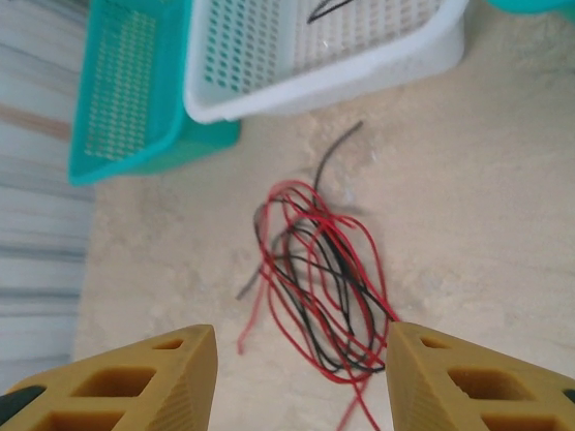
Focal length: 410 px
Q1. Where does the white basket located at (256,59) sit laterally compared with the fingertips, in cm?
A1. 5.0 cm left

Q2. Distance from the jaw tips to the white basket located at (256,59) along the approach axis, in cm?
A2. 38.0 cm

